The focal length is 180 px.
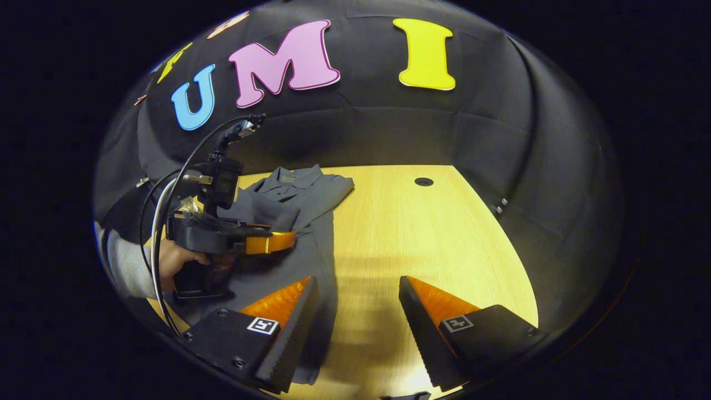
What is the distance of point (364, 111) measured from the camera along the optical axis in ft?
1.500

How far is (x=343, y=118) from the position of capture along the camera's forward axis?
0.476 m

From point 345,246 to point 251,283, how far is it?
170 millimetres

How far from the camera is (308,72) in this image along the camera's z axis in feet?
1.141

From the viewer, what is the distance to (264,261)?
0.255 meters

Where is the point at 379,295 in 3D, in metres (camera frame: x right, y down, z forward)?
(0.029, 0.130, 0.199)

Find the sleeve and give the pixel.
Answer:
(125, 266)

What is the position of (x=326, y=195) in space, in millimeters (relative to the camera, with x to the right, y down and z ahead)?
(-67, -22, 396)

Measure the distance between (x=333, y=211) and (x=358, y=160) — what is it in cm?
29.0

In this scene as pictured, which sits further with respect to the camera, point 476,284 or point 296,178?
point 296,178

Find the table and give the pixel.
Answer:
[422, 233]

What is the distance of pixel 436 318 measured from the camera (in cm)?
7.4

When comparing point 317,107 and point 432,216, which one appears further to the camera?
point 317,107

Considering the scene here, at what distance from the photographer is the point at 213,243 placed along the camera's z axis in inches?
5.47

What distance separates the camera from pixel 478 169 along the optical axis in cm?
54.4

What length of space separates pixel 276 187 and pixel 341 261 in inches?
15.75

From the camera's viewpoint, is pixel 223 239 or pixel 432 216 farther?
pixel 432 216

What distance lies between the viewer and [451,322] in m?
0.062

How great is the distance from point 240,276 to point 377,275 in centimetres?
21.8
